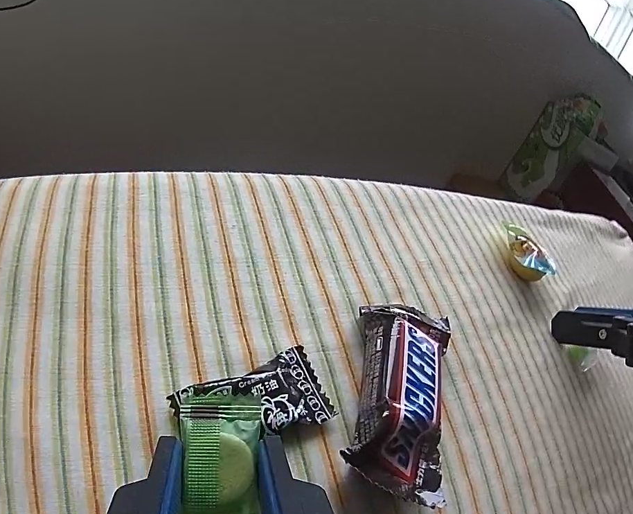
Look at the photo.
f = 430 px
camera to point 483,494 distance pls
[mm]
142
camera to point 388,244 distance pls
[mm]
216
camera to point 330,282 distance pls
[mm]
184
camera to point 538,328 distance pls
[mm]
222
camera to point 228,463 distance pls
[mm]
105
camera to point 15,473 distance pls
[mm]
90
